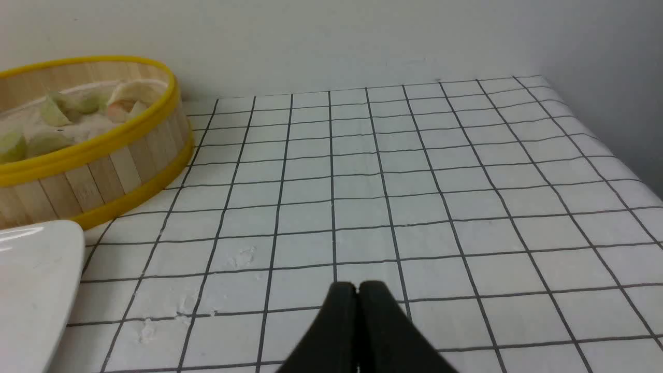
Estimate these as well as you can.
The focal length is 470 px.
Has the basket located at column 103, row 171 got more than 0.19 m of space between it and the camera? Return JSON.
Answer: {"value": true}
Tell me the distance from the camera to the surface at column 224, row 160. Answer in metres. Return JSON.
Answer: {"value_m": 0.48}
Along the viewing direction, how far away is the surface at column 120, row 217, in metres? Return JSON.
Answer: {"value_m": 0.41}
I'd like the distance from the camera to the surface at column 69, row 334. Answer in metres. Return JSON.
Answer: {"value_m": 0.31}
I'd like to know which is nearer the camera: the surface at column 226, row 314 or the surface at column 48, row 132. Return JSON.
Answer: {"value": "surface at column 226, row 314"}
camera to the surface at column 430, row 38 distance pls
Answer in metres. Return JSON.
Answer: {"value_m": 0.56}
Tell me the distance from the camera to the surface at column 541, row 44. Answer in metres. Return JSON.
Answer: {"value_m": 0.57}
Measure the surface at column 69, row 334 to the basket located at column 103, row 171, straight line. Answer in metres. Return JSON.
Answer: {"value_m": 0.14}
